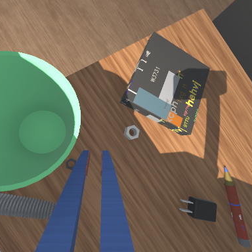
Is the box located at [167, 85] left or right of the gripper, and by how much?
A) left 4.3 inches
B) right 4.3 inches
B
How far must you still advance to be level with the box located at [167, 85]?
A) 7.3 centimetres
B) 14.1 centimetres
A
